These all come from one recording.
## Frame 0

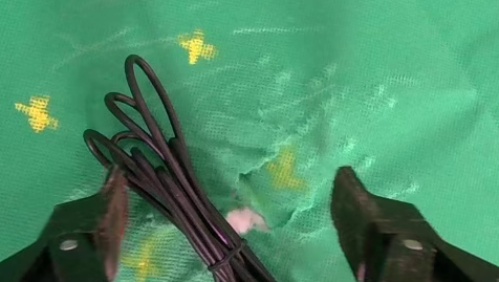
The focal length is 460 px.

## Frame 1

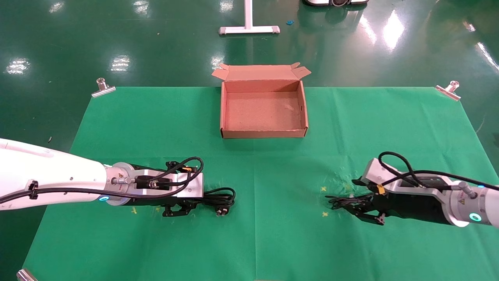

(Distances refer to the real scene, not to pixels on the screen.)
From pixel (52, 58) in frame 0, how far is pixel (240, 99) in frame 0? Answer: 7.7 cm.
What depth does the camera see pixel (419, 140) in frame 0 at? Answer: 20.9 cm.
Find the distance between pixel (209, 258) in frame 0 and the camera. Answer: 17.2 cm.
